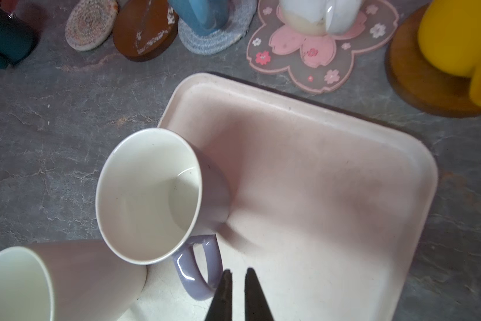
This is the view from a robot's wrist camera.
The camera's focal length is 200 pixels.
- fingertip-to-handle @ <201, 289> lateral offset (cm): 2.4 to the left
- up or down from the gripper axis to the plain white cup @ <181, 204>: down
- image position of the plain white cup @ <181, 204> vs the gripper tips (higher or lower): higher
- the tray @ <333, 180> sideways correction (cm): 9.1 to the right
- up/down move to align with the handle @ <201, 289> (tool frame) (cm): 3.8 down
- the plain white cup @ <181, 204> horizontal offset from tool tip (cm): 6.2 to the left
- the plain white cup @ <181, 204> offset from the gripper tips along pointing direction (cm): 11.9
